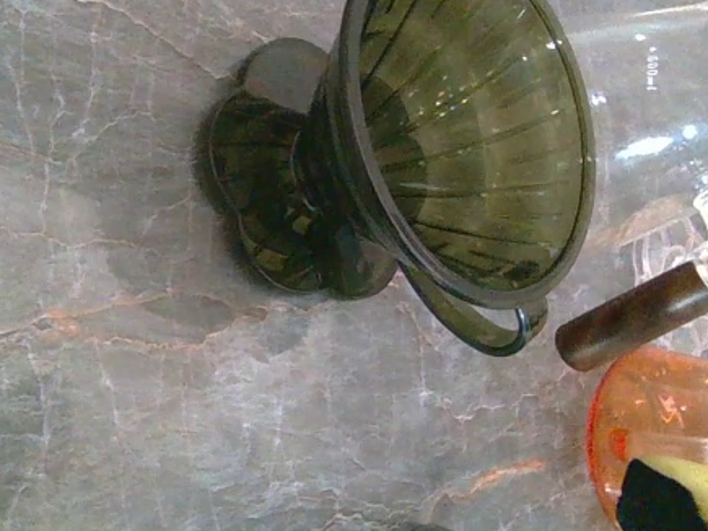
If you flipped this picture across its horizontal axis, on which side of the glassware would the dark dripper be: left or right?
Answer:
left
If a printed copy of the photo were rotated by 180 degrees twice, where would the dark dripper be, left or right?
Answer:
right
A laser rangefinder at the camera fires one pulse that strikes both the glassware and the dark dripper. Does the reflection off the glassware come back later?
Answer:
yes
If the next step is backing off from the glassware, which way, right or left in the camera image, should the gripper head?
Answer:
left
